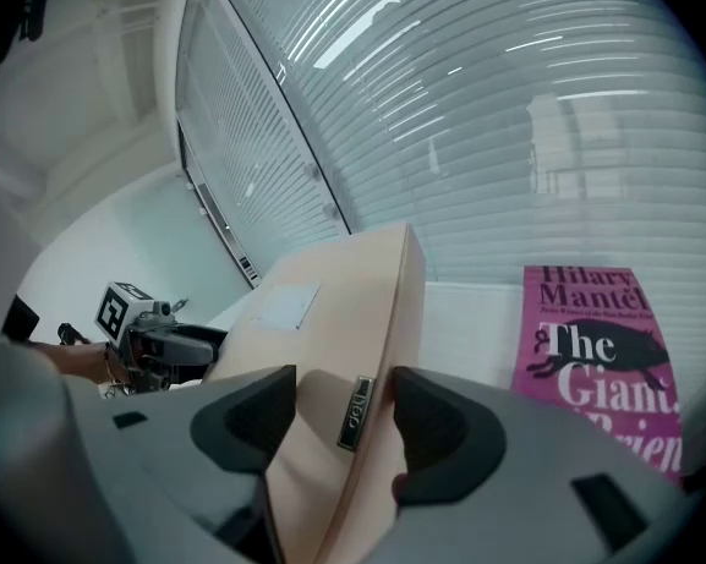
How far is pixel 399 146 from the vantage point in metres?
0.252

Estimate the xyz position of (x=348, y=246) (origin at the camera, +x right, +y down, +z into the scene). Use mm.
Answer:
(-4, -31, 161)

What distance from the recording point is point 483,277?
286 millimetres

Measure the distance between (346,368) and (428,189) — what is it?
0.288 meters

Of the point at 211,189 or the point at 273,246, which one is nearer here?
the point at 273,246

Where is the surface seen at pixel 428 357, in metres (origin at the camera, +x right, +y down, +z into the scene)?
(0.097, 0.097, 0.220)

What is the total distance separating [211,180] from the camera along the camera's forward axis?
900 mm

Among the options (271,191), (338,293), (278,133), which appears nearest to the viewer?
(338,293)

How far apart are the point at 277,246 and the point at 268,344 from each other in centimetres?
71.6

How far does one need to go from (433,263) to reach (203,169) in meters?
1.471

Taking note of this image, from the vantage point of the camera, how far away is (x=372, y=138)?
26.9 centimetres

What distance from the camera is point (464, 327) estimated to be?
0.759 ft

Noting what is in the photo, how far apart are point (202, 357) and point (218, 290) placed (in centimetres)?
223.1

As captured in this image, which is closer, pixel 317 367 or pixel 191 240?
pixel 317 367

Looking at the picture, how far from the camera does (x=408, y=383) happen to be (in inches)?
3.54

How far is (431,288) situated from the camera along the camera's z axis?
33.5cm

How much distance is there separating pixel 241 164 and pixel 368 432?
854 millimetres

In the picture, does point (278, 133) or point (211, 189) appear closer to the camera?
point (278, 133)

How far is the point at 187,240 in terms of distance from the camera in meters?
1.600

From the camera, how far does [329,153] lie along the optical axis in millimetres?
339

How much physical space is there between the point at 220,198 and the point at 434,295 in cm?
129.6

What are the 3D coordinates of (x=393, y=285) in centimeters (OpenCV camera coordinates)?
(2.7, 0.3, 12.4)

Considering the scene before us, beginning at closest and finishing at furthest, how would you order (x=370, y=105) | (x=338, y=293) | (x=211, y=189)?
(x=338, y=293) → (x=370, y=105) → (x=211, y=189)
